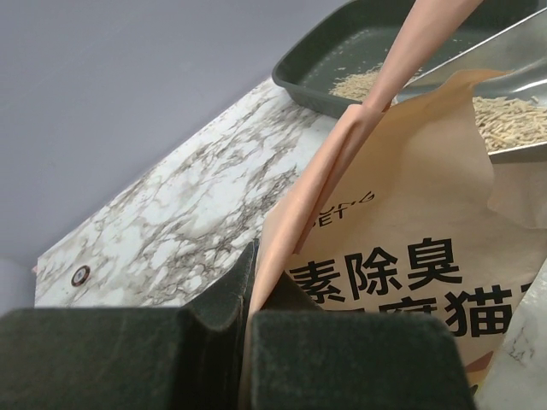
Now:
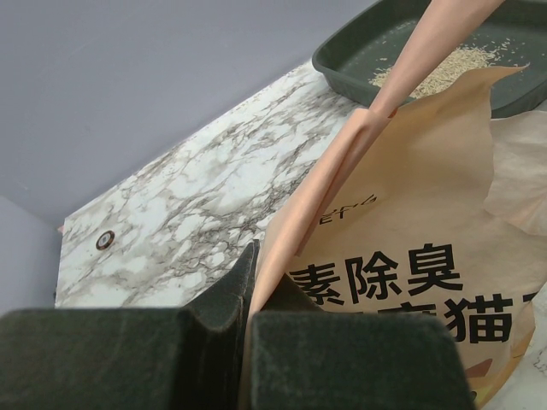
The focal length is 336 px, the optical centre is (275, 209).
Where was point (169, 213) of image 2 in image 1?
[144, 241]
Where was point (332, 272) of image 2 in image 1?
moved
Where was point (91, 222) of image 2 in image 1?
[65, 259]
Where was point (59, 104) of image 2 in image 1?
[21, 142]
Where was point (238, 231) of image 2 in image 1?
[213, 252]
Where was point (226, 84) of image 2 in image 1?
[192, 106]
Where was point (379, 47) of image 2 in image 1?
[336, 57]
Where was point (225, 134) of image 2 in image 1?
[194, 156]
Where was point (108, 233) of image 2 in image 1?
[84, 268]
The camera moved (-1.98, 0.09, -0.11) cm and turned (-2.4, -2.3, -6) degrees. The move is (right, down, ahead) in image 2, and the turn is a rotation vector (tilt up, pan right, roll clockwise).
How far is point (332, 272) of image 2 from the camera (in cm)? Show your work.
In image 1: it moved, so can't triangulate
Depth ≈ 15.4 cm
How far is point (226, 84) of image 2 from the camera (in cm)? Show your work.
In image 1: (192, 106)
Lens distortion: small
Without the rotation = (192, 106) rotated by (2.4, 2.3, 6) degrees = (217, 84)
Shift in x = 217 − 226 = -9 px, too small to triangulate
Depth ≈ 69.4 cm
